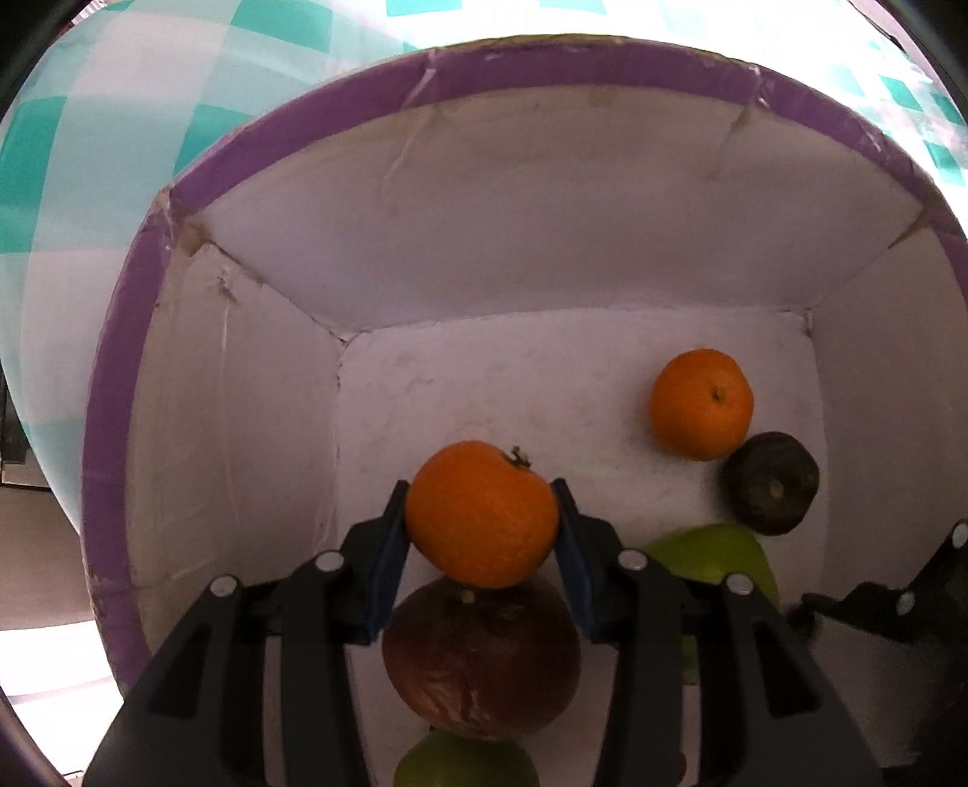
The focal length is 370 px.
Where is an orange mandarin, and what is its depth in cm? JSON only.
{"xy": [481, 515], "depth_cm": 9.3}
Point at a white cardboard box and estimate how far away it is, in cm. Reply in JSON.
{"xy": [545, 255], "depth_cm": 12.1}
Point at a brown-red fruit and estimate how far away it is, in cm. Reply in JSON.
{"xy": [481, 657], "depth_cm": 8.2}
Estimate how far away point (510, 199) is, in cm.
9.6
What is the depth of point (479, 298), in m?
0.144
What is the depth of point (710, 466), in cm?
13.1
